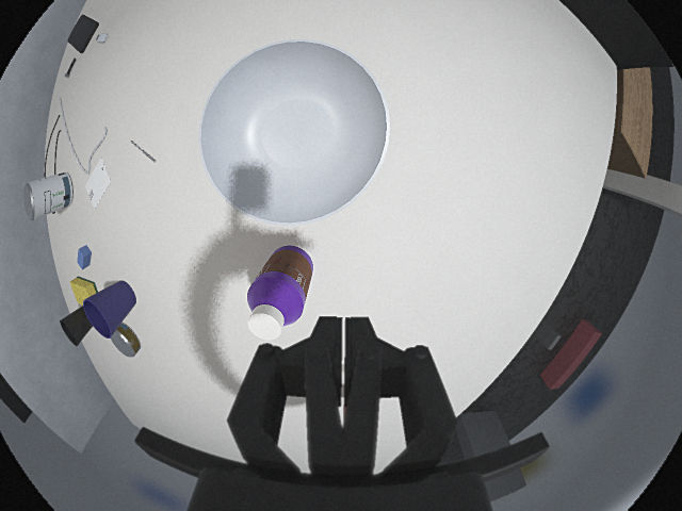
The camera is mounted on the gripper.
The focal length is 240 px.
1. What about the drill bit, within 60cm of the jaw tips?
yes
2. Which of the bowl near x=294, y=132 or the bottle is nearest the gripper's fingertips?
the bottle
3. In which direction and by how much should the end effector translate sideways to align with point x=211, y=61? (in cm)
left by 16.6cm
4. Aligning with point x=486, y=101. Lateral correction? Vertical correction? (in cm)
right by 17.5cm, then up by 16.2cm
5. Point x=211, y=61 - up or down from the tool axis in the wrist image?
up
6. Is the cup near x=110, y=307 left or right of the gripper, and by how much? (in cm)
left by 39.0cm
